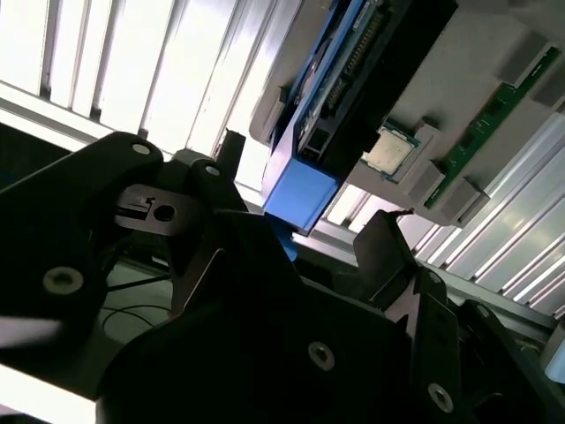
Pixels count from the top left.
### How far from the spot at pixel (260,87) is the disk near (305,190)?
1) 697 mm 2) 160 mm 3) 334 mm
2

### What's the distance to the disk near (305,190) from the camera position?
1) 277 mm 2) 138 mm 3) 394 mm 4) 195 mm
2

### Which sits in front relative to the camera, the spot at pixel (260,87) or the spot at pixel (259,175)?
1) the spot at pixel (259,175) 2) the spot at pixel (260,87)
2

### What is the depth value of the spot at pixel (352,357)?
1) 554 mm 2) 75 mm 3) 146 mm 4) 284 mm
2

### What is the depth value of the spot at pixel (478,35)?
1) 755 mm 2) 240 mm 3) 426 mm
2

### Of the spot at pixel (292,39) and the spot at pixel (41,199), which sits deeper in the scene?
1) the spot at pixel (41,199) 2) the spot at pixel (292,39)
2

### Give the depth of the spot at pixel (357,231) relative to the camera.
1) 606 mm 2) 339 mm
2

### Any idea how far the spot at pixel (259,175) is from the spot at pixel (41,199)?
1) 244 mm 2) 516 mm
1

